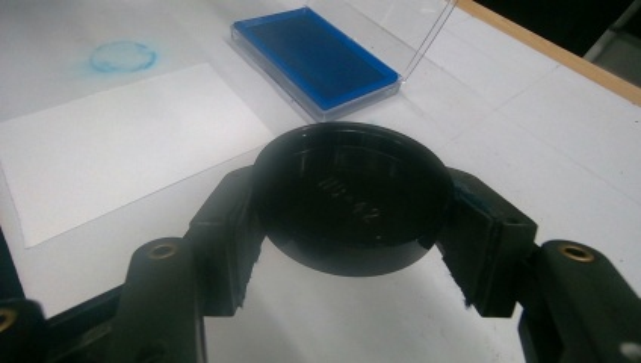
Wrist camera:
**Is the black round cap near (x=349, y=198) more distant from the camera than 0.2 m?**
No

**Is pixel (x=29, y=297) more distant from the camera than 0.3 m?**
No

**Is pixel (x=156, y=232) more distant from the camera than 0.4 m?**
No

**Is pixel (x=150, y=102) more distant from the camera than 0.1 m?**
Yes

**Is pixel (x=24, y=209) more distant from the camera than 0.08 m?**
Yes

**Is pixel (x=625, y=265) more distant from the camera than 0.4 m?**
No

